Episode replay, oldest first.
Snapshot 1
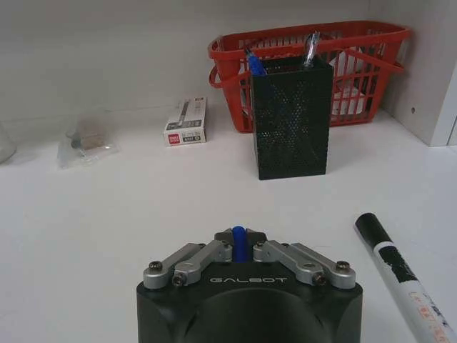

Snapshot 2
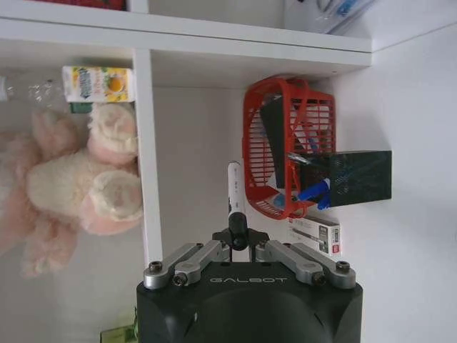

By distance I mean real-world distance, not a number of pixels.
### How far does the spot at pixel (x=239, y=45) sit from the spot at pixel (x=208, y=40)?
roughly 3.9 cm

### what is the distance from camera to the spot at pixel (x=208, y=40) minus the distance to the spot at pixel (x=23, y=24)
roughly 6.0 cm

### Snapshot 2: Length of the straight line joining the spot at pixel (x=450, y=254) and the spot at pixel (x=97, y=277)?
roughly 56.3 cm

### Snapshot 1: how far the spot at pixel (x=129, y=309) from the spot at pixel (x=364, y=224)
roughly 18.0 cm

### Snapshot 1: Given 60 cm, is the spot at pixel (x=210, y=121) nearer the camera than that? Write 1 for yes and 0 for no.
1

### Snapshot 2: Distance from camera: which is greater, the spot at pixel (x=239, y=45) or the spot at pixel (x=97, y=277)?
the spot at pixel (x=97, y=277)

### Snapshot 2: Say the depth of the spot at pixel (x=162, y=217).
roughly 56.4 cm

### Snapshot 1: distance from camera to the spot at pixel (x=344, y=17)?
roughly 44.2 cm

